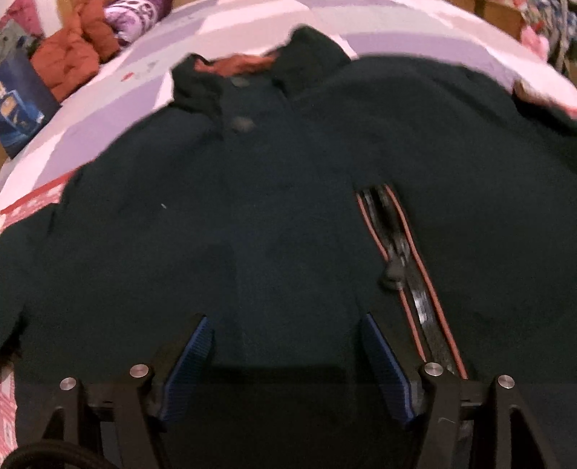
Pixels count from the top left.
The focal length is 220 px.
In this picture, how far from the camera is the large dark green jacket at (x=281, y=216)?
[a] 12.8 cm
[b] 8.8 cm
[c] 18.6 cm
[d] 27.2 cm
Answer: a
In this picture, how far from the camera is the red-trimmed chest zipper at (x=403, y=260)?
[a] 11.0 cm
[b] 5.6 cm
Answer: a
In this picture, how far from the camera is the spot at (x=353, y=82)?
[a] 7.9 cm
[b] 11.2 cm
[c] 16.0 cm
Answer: c
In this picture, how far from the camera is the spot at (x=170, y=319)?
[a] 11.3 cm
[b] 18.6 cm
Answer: a
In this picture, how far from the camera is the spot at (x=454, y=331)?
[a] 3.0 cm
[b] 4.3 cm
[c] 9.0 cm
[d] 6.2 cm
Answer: c
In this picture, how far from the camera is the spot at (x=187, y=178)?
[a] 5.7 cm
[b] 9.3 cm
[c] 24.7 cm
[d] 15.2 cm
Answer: d
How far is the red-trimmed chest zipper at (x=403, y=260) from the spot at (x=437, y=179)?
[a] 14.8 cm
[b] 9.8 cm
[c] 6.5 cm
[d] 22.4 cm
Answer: c
